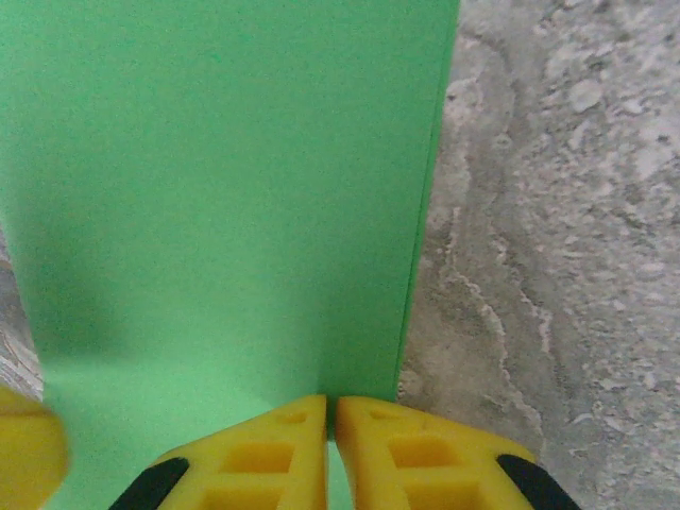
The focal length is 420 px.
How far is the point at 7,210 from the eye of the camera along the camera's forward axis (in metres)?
0.098

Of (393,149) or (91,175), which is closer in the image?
(393,149)

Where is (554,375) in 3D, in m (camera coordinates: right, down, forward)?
(0.037, 0.021, 0.073)

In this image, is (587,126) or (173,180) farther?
(173,180)

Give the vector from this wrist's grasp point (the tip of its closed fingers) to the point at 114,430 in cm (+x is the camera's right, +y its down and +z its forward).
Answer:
(-6.6, 1.5, 2.4)

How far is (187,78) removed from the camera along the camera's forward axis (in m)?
0.071

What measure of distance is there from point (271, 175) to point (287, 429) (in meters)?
0.045

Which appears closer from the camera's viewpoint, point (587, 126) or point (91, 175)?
point (587, 126)

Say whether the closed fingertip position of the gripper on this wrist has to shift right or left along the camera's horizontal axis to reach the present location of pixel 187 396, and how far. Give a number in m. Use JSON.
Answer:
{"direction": "left", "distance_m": 0.039}

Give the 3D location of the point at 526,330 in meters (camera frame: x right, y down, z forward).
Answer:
(0.032, 0.013, 0.071)

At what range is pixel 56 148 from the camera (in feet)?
0.282

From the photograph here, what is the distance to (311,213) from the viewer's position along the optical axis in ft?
0.241

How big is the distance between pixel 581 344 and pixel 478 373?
0.060ft

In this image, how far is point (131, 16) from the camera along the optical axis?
0.071 meters

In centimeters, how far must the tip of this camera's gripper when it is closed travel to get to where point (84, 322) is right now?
7.0

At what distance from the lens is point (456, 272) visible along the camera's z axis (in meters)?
0.071

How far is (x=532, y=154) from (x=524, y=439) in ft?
0.178

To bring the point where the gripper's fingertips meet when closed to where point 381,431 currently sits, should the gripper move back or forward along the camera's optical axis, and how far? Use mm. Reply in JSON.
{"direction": "back", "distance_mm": 22}

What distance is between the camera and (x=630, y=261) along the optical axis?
0.203 ft

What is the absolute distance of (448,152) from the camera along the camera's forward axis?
0.210 feet

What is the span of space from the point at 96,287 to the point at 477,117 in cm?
9.1

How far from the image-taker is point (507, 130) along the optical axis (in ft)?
0.198

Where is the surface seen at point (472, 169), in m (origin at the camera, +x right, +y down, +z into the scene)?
(0.020, -0.013, 0.064)
